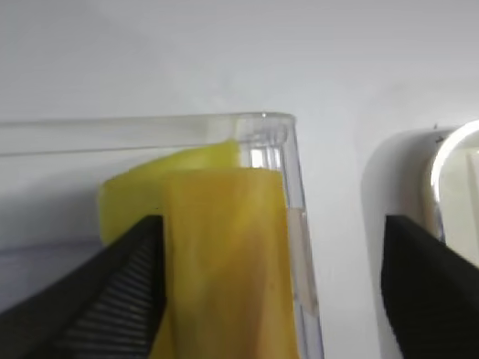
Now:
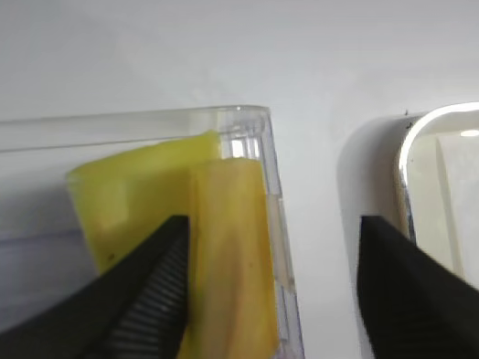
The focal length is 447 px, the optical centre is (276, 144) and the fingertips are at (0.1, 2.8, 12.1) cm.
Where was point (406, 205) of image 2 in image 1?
[438, 224]
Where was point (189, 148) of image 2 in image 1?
[206, 156]
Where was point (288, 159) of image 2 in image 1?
[312, 170]
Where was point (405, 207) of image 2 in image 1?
[437, 226]
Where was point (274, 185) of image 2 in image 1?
[297, 198]
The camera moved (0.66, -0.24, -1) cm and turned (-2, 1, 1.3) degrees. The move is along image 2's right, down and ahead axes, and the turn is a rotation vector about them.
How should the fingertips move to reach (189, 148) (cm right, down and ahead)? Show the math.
Match in image 1: (206, 156)
Lens distortion: small
Corrected for the turn = (206, 156) rotated by (2, -1, -1.3) degrees = (198, 142)
Disparity in x = 198 − 189 = 9 px, too small to triangulate
Estimated depth ≈ 14.3 cm
Right of the camera = (x − centre x) × depth ÷ focal length = (189 − 276) × 14.3 ÷ 447 = -2.8 cm
Down from the camera = (y − centre y) × depth ÷ focal length = (148 − 144) × 14.3 ÷ 447 = 0.1 cm
From the fingertips = (right, down, depth) − fingertips = (-2.8, 0.1, 14.3) − (0.1, 2.8, 12.1) = (-2.9, -2.7, 2.2) cm
Between the fingers? no
